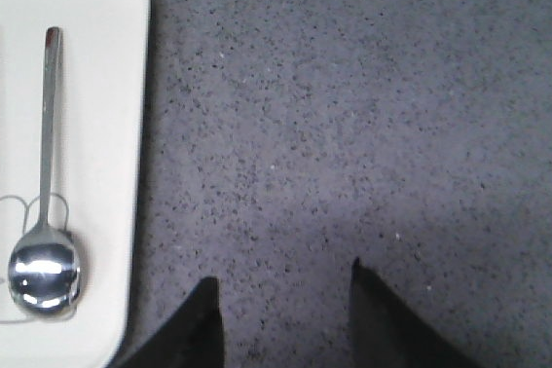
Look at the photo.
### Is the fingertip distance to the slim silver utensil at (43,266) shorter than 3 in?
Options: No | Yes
No

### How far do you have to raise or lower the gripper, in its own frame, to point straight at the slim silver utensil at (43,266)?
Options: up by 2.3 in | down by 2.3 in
down by 2.3 in

